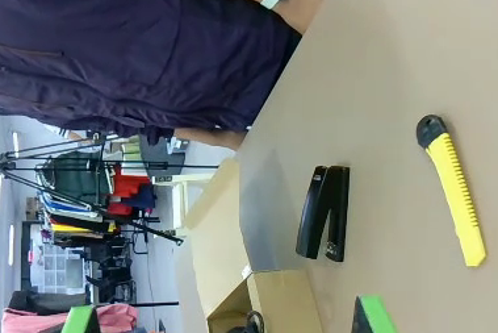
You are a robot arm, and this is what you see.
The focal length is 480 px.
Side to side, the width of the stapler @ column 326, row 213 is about 6 centimetres.
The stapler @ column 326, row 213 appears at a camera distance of 56 centimetres.
